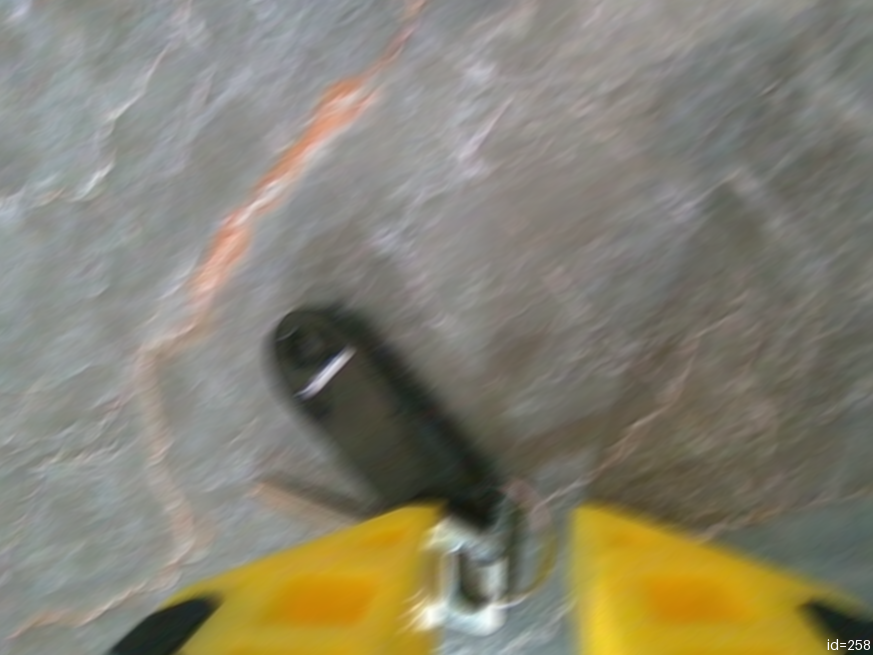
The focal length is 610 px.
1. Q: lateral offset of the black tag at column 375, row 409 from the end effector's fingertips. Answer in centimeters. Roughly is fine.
left: 2 cm
